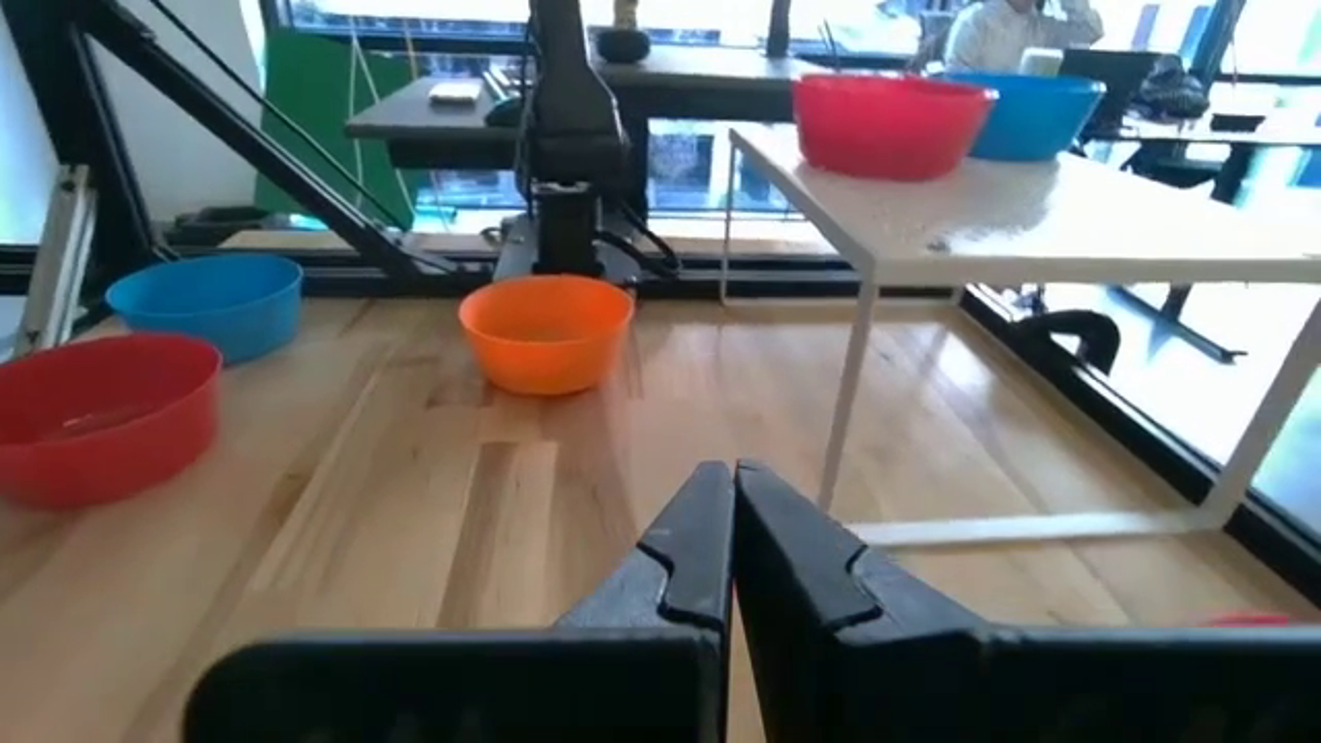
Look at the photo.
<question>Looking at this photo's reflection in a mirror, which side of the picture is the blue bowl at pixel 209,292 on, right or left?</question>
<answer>right</answer>
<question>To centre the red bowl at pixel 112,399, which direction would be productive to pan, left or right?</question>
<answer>left</answer>
